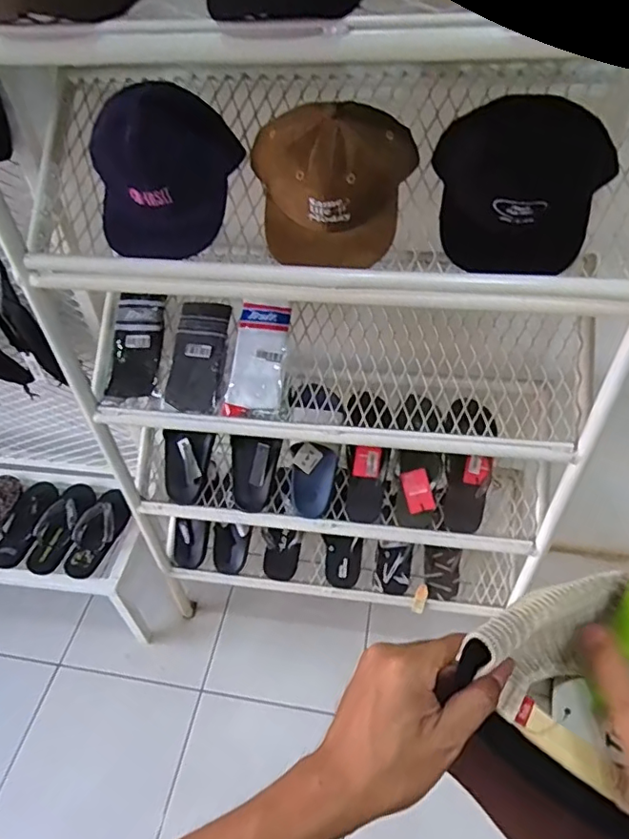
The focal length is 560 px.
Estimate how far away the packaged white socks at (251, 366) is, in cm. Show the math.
Edges: (261, 303), (248, 416)
Real size ≈ 19.7 cm
Size in the image = √((261 − 248)² + (416 − 303)²) = 114 px
Depth = focal length × real size ÷ size in the image = 560 × 19.7 ÷ 114 = 96.8 cm
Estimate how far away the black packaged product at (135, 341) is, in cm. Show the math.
Edges: (145, 294), (129, 398)
Real size ≈ 19.0 cm
Size in the image = √((145 − 129)² + (398 − 294)²) = 105 px
Depth = focal length × real size ÷ size in the image = 560 × 19.0 ÷ 105 = 101.3 cm
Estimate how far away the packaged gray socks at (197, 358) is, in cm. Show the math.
Edges: (210, 302), (187, 413)
Real size ≈ 19.6 cm
Size in the image = √((210 − 187)² + (413 − 302)²) = 113 px
Depth = focal length × real size ÷ size in the image = 560 × 19.6 ÷ 113 = 97.1 cm
